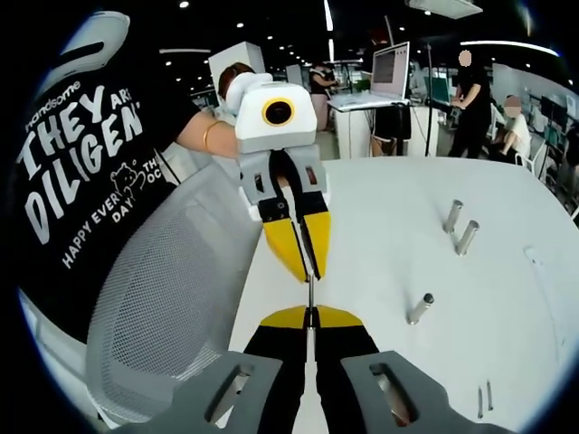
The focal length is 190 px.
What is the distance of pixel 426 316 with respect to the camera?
0.623 ft

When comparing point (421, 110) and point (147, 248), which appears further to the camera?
point (421, 110)

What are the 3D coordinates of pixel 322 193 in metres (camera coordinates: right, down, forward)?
(0.017, -0.022, 0.153)

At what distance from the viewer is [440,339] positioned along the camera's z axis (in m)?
0.158

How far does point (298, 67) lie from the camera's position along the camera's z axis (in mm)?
3837

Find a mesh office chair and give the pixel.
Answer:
(173,289)

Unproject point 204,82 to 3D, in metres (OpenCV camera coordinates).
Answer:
(-2.427, -3.446, 3.356)

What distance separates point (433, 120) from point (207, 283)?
2.278 m

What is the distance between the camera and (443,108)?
1275 millimetres

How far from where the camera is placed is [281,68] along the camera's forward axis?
12.638 feet

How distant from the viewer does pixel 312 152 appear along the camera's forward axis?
0.177 metres

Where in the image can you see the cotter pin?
[309,293]

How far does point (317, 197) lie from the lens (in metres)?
0.150

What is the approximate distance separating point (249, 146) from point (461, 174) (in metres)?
0.599

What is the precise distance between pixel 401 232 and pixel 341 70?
5207 millimetres

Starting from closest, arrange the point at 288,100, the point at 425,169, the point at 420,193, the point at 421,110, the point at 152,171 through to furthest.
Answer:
the point at 288,100 → the point at 152,171 → the point at 420,193 → the point at 425,169 → the point at 421,110

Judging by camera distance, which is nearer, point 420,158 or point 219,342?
point 219,342

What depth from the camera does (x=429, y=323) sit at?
0.593 feet

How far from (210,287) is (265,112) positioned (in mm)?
267
